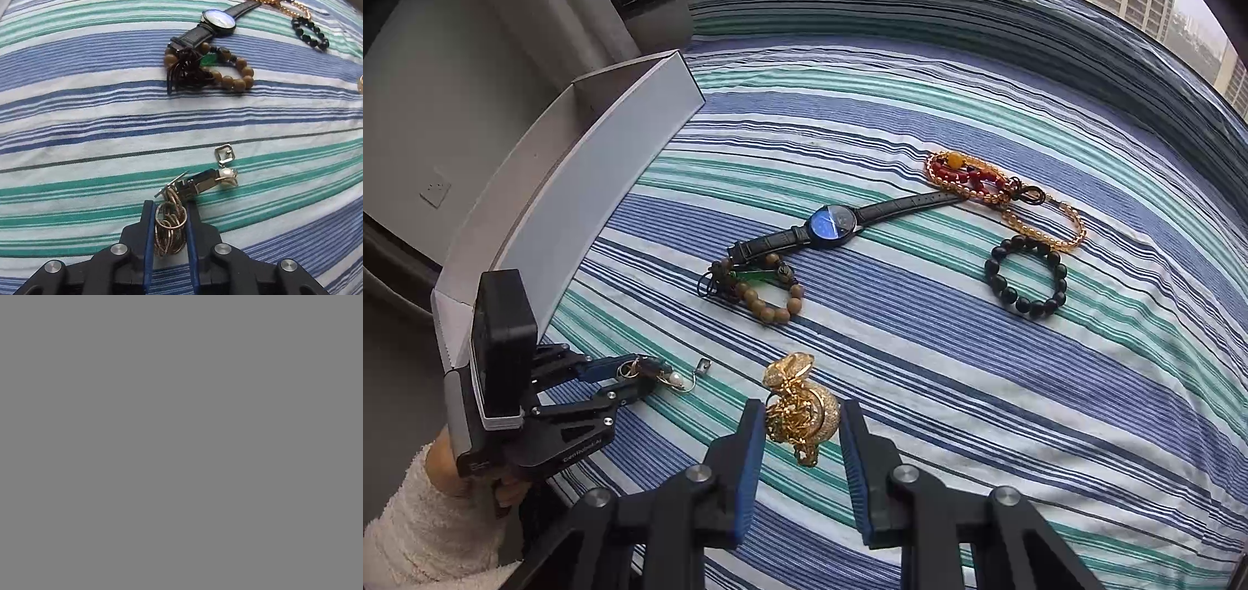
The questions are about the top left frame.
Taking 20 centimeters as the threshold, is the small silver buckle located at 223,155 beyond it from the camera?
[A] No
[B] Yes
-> [A] No
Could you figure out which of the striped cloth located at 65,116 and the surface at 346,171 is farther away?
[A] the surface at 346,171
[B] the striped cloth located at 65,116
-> [A] the surface at 346,171
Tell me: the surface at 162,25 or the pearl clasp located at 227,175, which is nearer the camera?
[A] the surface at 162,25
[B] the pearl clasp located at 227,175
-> [B] the pearl clasp located at 227,175
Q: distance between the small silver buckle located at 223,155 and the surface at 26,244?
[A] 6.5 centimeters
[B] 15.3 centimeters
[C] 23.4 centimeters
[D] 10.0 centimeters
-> [B] 15.3 centimeters
